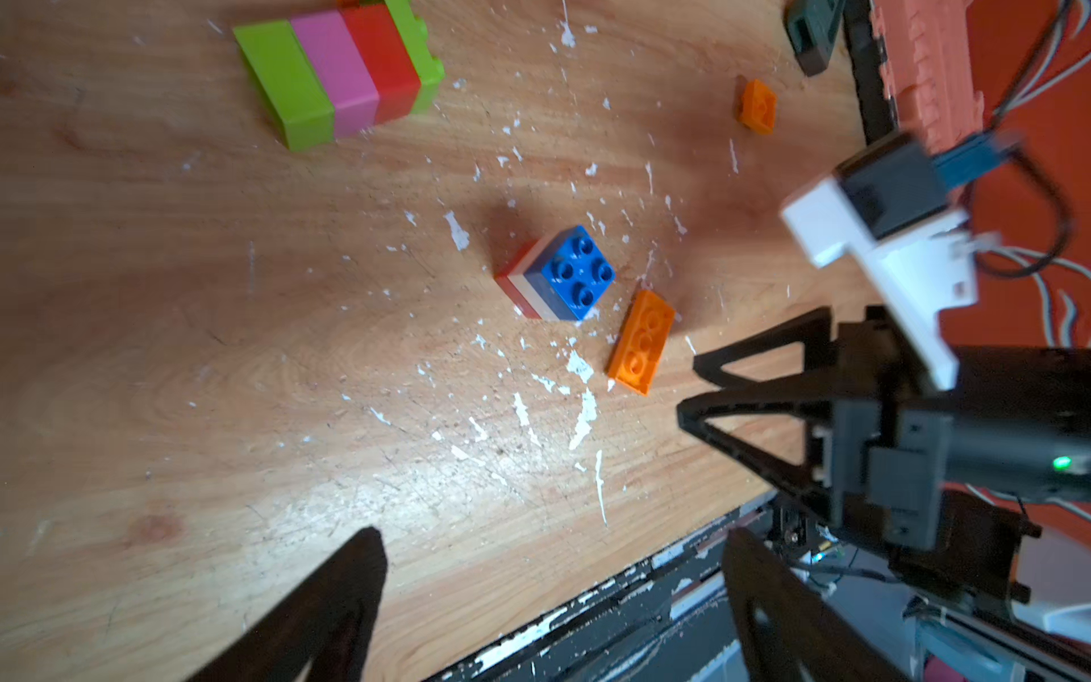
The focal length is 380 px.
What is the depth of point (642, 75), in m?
0.273
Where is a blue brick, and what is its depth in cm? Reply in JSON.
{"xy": [570, 275], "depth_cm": 17.5}
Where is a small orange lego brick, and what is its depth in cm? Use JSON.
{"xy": [638, 351], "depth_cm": 26.8}
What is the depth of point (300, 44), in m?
0.145
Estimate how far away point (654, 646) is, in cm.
30.7
